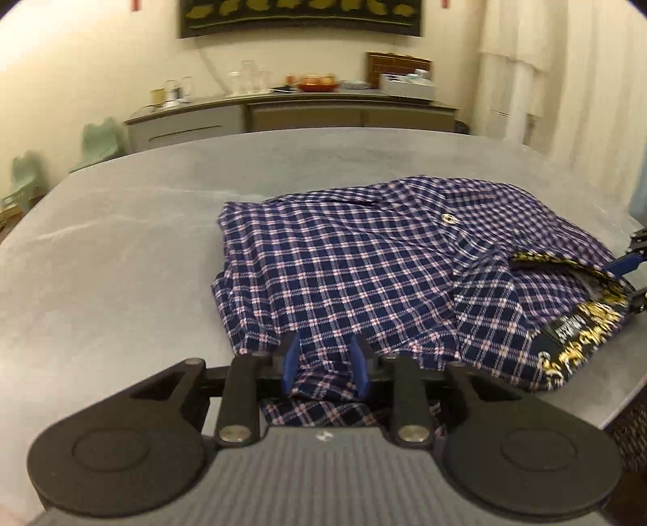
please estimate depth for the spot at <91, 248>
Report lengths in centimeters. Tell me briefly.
27.8 centimetres from the camera.
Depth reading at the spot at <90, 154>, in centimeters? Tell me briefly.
Somewhere near 123.9 centimetres.
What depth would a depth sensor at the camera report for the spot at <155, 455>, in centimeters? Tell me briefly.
Maybe 4.8 centimetres.
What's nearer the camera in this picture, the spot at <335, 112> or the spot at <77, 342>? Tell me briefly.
That's the spot at <77, 342>.
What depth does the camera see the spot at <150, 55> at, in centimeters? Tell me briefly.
I'd say 110.0 centimetres.
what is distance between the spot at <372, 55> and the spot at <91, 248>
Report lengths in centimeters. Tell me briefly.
They're about 170.8 centimetres apart.
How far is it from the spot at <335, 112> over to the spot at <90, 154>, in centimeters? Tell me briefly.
Close to 140.5 centimetres.
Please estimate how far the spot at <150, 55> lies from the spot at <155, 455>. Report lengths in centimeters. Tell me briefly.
It's about 186.8 centimetres.
